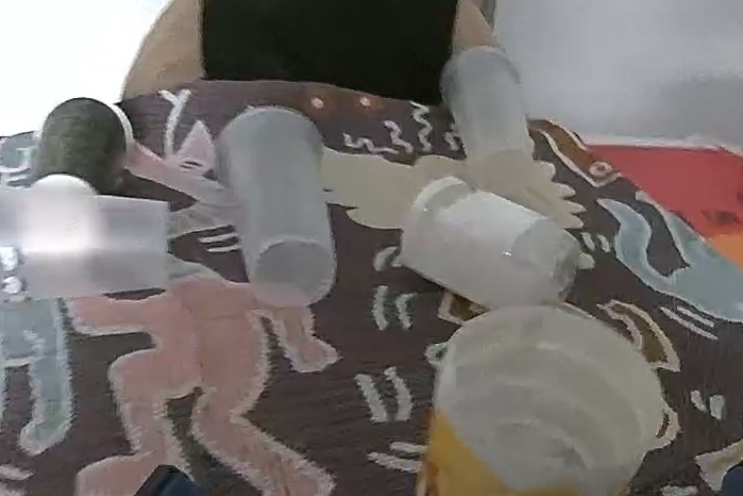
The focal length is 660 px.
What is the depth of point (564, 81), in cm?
162.7
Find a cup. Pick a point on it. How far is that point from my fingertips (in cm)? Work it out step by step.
Where the fingertips would meet: pixel (453, 457), depth ≈ 13.1 cm
Cup: pixel (270, 149), depth ≈ 43.7 cm
Ahead = object depth - fingertip depth = 43.7 - 13.1 = 30.6 cm
Right of the fingertips ≈ -12.8 cm
Down from the fingertips ≈ -13.0 cm
Straight-line distance = √(ahead² + right² + down²) = √(30.6² + (-12.8)² + (-13.0)²) = 35.6 cm
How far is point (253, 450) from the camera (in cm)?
29.9
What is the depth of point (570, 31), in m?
1.573
